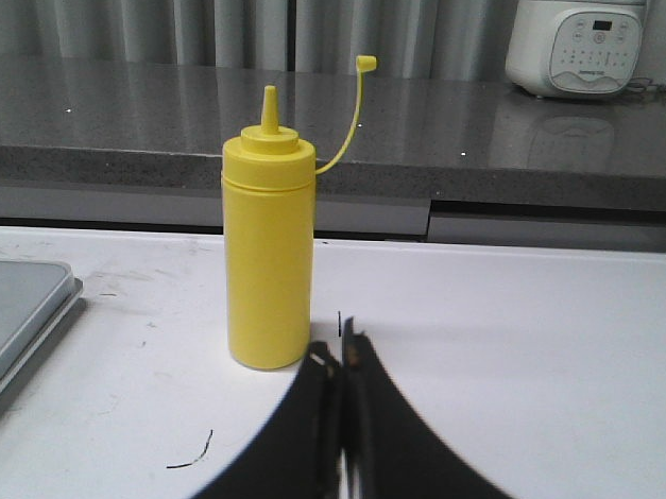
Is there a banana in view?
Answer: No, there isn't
The white appliance at (578, 41) vs the seasoning bottle at (269, 254): how much deeper into the scene is the first?
Answer: 53.8 cm
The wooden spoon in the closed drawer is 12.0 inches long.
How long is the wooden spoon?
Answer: The wooden spoon is 12.0 inches long.
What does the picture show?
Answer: A yellow squeeze bottle stands on a scuffed white table, with a dark counter and a white appliance behind it and a dark gripper at the bottom edge.
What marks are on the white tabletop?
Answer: Dark scuffs and scratches
